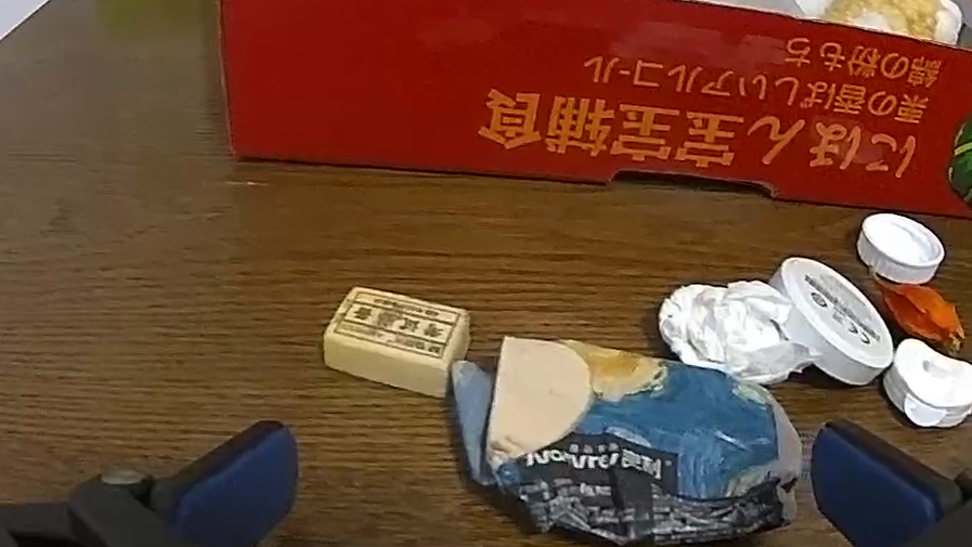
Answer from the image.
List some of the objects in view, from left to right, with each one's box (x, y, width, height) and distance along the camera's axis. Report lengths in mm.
1. blue snack wrapper: [451, 338, 351, 208]; 163 mm
2. crumpled white tissue: [659, 281, 154, 104]; 199 mm
3. white plastic bottle cap: [770, 258, 125, 128]; 199 mm
4. white plastic bottle cap: [857, 213, 88, 72]; 254 mm
5. orange wrapper: [874, 279, 91, 74]; 221 mm

